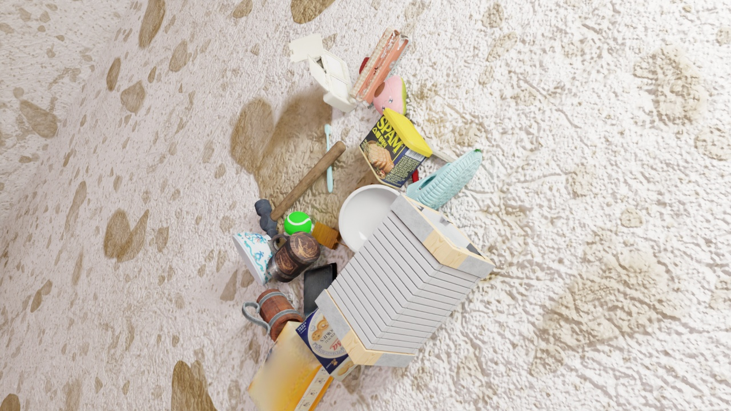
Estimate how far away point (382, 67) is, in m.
1.178
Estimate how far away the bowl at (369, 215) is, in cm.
106.7
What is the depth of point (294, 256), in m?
1.166
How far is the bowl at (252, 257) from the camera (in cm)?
128.3
